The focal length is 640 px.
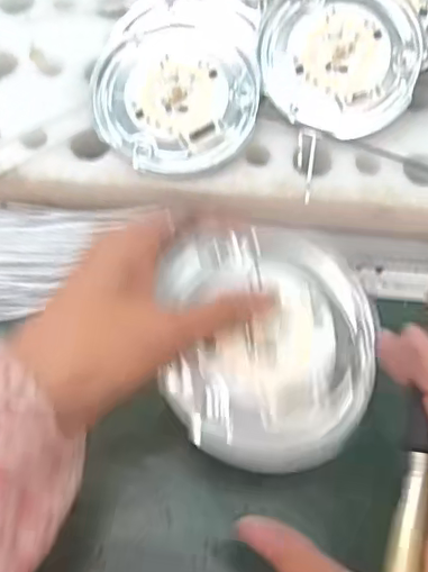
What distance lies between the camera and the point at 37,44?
0.424 meters

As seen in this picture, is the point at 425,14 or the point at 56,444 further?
the point at 425,14

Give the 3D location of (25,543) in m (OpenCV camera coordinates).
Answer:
(-0.068, 0.092, 0.232)

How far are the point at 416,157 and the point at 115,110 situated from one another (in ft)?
0.634

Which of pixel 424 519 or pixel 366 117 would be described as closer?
pixel 424 519

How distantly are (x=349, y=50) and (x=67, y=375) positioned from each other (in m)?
0.285

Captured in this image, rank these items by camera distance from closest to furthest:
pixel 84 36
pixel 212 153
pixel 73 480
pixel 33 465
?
pixel 33 465, pixel 73 480, pixel 212 153, pixel 84 36

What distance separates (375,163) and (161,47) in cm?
15.5

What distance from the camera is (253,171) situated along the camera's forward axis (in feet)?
1.278

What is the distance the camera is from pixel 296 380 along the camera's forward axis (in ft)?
0.916

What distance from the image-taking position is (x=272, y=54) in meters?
0.404

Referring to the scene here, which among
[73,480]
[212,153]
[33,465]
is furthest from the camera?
[212,153]

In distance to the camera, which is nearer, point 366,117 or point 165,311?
point 165,311

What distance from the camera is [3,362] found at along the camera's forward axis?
0.233 meters

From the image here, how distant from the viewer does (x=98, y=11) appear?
1.451ft

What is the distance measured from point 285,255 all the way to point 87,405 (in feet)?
0.393

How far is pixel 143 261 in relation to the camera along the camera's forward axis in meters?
0.269

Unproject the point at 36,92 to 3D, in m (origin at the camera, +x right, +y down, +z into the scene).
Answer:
(-0.116, -0.126, 0.406)

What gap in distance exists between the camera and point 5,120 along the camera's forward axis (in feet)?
1.294

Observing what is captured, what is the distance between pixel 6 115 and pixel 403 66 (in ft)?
0.835

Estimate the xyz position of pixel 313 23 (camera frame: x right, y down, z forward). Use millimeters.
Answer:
(64, -170, 403)

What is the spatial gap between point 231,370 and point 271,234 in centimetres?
7.1

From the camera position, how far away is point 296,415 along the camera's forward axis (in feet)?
0.901
